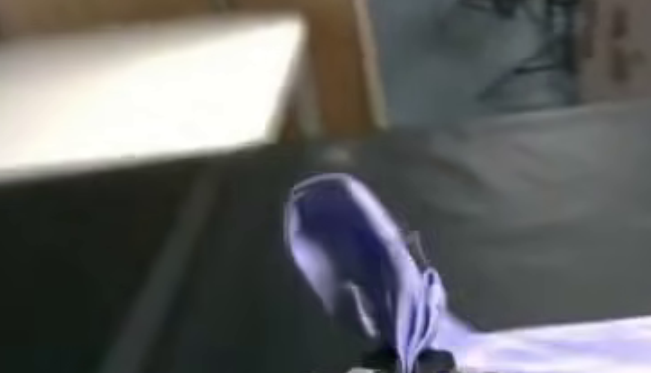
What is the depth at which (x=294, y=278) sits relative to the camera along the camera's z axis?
0.462 meters

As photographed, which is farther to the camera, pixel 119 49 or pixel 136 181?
pixel 119 49

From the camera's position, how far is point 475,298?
40.3 cm

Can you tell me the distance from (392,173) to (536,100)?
2.073m

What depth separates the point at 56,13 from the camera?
144.4 centimetres

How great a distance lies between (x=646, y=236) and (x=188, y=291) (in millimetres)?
355

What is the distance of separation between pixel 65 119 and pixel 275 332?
59.1 centimetres

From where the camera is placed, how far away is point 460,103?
257.2 cm

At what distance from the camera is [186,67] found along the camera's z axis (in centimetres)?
98.3

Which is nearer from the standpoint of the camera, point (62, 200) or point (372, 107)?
point (62, 200)

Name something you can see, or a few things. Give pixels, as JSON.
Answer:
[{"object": "T-shirt", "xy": [363, 269]}]

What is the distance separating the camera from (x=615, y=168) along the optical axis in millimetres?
500

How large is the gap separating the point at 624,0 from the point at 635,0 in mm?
87

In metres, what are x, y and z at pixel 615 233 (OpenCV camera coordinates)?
(0.221, 0.035, 0.429)

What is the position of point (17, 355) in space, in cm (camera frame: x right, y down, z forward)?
(-22.7, 12.6, 45.2)

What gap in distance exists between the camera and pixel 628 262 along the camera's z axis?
15.85 inches

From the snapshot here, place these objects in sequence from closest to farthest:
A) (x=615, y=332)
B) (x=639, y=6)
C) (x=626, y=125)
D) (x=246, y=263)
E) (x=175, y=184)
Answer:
(x=615, y=332) → (x=246, y=263) → (x=626, y=125) → (x=175, y=184) → (x=639, y=6)

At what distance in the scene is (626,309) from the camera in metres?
0.367
